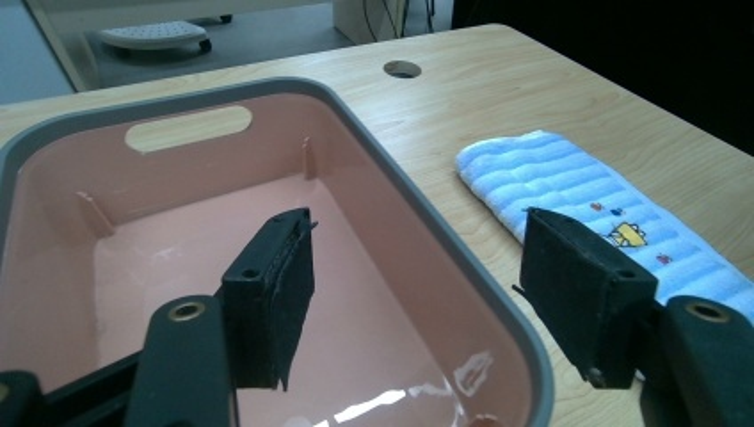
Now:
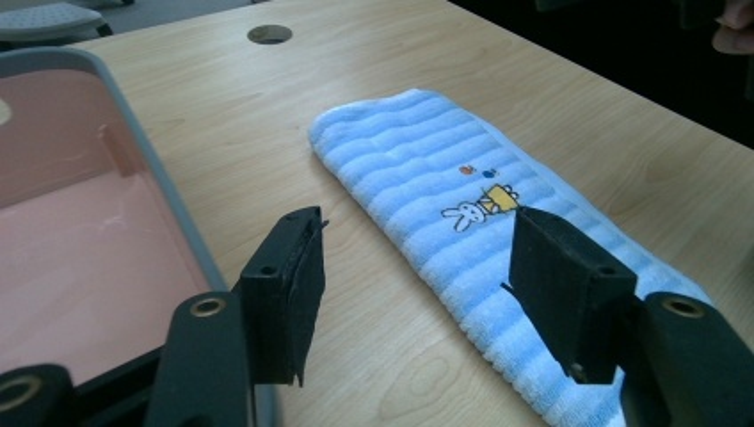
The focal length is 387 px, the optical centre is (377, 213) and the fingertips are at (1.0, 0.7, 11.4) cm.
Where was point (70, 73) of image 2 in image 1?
[301, 97]
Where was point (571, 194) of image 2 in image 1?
[693, 238]
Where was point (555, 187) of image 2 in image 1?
[678, 230]
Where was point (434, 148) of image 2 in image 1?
[567, 184]
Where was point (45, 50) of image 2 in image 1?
[290, 79]
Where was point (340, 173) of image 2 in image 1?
[489, 197]
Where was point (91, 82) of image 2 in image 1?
[315, 105]
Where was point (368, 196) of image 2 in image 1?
[516, 219]
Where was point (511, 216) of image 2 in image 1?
[639, 250]
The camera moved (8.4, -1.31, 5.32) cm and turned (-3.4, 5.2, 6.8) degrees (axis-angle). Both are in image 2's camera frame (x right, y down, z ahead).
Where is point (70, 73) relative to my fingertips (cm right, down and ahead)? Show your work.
In image 1: (301, 97)
Lens distortion: small
Without the rotation = (301, 97) rotated by (3.4, -5.2, -6.8) degrees = (247, 81)
Shift in x = 247 − 70 = 177 px
Pixels from centre = 247 − 377 = -130 px
Depth = (focal length × move right − pixels from centre × move ahead) ÷ shift = (387 × 8.4 − (-130) × 5.32) ÷ 177 = (3250.8 − (-691.6)) ÷ 177 = 3942.4 ÷ 177 = 22.3 cm
Right of the camera ≈ -17.9 cm
Down from the camera ≈ -8.2 cm
From the fingertips = (right, down, depth) − fingertips = (-17.9, -8.2, 22.3) − (1.0, 0.7, 11.4) = (-18.9, -8.9, 10.9) cm
Between the fingers? no
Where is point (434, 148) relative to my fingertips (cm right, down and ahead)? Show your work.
In image 1: (567, 184)
Lens distortion: small
Without the rotation = (567, 184) rotated by (3.4, -5.2, -6.8) degrees = (521, 143)
Shift in x = 521 − 434 = 87 px
Pixels from centre = 521 − 377 = 144 px
Depth = (focal length × move right − pixels from centre × move ahead) ÷ shift = (387 × 8.4 − 144 × 5.32) ÷ 87 = (3250.8 − 766.08) ÷ 87 = 2484.72 ÷ 87 = 28.6 cm
Right of the camera = (x − centre x) × depth ÷ focal length = (434 − 377) × 28.6 ÷ 387 = 4.2 cm
Down from the camera = (y − centre y) × depth ÷ focal length = (148 − 213) × 28.6 ÷ 387 = -4.8 cm
From the fingertips = (right, down, depth) − fingertips = (4.2, -4.8, 28.6) − (1.0, 0.7, 11.4) = (3.2, -5.5, 17.2) cm
Between the fingers? no
